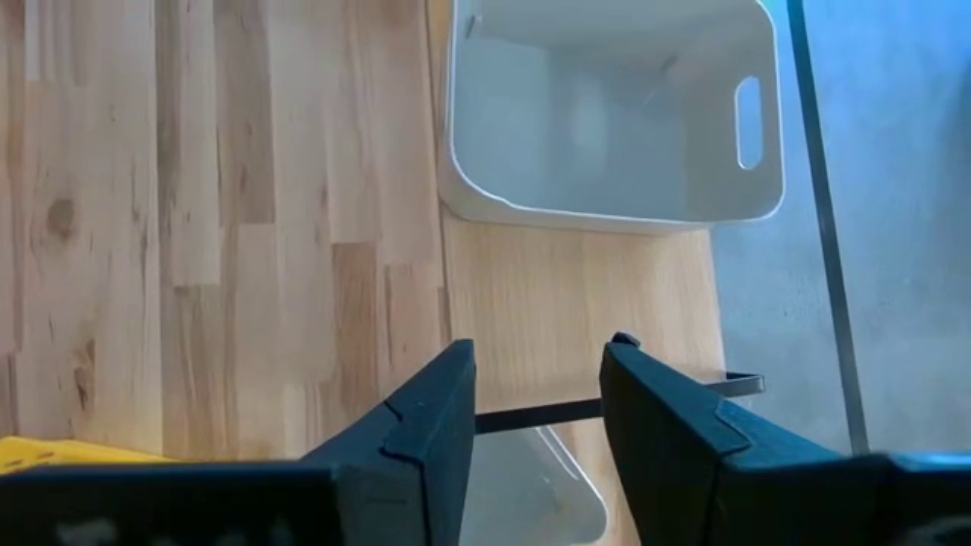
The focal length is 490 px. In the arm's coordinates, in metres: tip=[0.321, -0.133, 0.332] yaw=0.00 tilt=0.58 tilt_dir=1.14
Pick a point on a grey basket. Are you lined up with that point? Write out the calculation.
Grey basket: pixel (615, 112)
Spot straight below the gripper: (401, 352)
Gap right in the image ≈ 0.130 m
Gap up in the image ≈ 0.169 m
Image right, in the arm's axes = (cos(yaw), sin(yaw)) = (cos(0.00), sin(0.00)) = (1.000, 0.000)
Image up, in the arm's axes = (-sin(yaw), cos(yaw)) = (0.000, 1.000)
Move = gap right * image right + gap up * image up = 0.130 * (1.000, 0.000) + 0.169 * (0.000, 1.000) = (0.130, 0.169) m
New position = tip + move = (0.321, -0.133) + (0.130, 0.169) = (0.451, 0.036) m
Distance to move = sqrt(0.130^2 + 0.169^2) = 0.213 m
Lined up (within 0.02 m)? 0.213 >= 0.02, so no
